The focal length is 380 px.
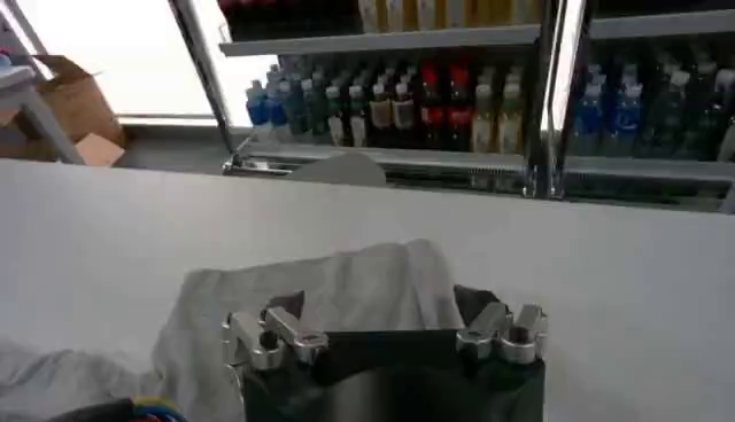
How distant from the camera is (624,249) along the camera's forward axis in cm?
23.6

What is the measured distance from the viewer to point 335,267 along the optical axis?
0.852ft

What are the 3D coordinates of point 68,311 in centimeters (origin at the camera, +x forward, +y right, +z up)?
(26.5, -21.4, -6.5)

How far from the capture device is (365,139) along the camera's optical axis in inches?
45.83

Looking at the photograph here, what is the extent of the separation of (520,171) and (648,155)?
29.8 cm

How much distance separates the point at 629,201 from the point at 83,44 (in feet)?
9.289

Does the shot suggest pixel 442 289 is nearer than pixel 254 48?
Yes

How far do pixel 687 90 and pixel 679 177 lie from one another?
0.193 metres

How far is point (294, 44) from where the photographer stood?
3.449 feet

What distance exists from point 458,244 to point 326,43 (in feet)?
3.023

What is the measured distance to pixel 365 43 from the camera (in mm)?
985

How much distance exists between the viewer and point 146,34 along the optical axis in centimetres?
202.0

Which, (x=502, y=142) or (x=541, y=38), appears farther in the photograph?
(x=502, y=142)

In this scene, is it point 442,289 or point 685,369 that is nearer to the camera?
point 685,369

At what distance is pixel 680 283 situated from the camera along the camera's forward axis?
8.34 inches

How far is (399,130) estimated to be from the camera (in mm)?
1118

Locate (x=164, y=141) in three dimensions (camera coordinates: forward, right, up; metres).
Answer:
(2.458, -1.346, 0.501)
